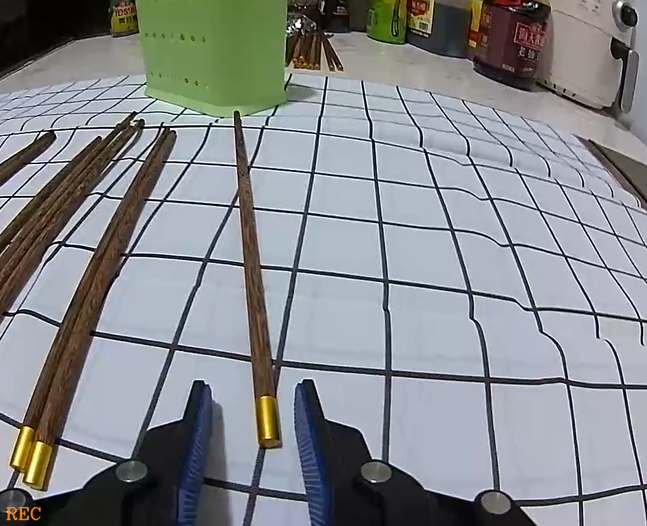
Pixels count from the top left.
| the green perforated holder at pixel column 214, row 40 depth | 10.7 inches |
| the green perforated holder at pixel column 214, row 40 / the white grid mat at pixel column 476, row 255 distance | 9.6 inches |
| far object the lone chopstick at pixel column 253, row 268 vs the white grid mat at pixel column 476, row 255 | the white grid mat |
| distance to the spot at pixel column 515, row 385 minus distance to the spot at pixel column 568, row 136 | -10.7 inches |
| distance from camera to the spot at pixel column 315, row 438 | 3.5 inches |
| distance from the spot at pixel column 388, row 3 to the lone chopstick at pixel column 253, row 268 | 26.8 inches |
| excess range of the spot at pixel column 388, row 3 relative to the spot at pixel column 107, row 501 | 22.4 inches |
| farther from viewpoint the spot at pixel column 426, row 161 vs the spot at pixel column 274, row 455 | the spot at pixel column 426, row 161 |
